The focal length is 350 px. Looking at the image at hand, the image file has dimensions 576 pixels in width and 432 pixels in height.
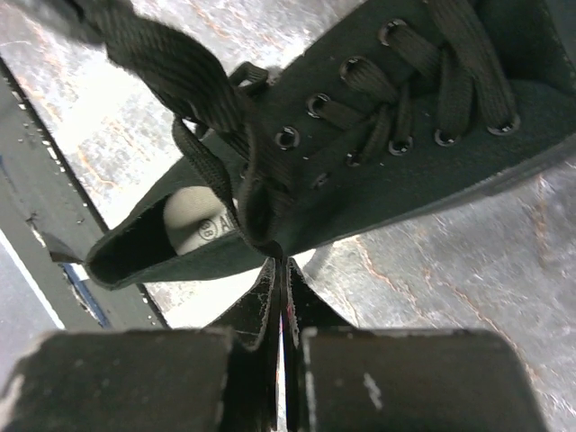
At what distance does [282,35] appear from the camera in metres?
0.171

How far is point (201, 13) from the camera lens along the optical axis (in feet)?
0.604

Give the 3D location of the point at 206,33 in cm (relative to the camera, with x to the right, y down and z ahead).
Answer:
(-4.3, -9.8, 18.6)

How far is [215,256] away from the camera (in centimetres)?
16.0

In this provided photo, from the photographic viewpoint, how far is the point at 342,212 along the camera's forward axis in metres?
0.147

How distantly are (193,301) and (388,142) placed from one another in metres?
0.183

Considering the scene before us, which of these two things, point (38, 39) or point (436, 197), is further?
point (38, 39)

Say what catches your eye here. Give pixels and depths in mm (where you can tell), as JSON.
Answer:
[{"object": "small pale round label", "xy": [205, 227], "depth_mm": 199}, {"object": "long thin black laces", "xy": [180, 70]}]

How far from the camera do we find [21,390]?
31mm

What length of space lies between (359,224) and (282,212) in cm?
4.6

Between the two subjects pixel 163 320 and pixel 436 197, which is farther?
pixel 163 320

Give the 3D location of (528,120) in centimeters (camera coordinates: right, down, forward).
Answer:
(7.6, -3.0, 10.9)

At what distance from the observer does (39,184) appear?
0.278m

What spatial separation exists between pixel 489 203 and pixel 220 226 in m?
0.133

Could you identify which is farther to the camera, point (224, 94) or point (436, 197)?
point (436, 197)

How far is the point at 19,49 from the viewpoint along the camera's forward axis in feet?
0.809

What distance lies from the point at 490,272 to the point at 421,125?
0.289 ft

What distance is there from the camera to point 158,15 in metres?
0.195
